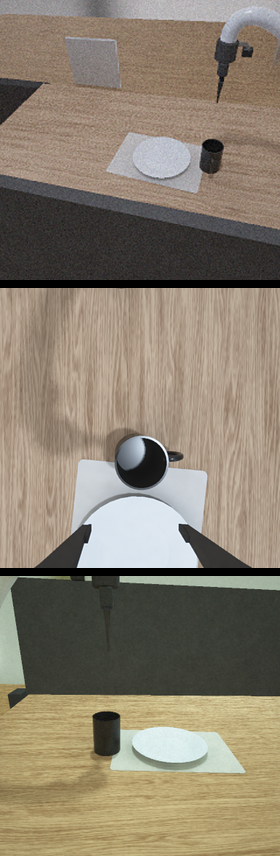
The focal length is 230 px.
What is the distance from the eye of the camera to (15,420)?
435 millimetres

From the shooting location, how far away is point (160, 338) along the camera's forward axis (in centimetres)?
46.5

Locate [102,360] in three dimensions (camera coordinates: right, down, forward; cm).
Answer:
(-7.5, -13.6, 45.2)

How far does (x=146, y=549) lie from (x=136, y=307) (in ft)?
1.59

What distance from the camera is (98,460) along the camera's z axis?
45.3 cm

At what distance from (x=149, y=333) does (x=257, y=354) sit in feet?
0.74

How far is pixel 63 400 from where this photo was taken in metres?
0.44

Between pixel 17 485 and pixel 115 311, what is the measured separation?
397 millimetres

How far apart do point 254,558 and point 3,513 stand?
20.37 inches

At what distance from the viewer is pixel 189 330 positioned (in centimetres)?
47.1

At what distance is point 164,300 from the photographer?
465 millimetres

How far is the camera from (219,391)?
0.48 metres

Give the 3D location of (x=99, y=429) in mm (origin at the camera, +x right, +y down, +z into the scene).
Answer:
(-81, 2, 453)

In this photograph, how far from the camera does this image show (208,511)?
478mm

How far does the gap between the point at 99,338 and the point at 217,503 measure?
1.351 feet

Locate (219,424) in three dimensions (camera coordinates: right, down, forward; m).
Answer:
(0.162, -0.007, 0.479)

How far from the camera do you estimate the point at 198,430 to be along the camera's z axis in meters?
0.47
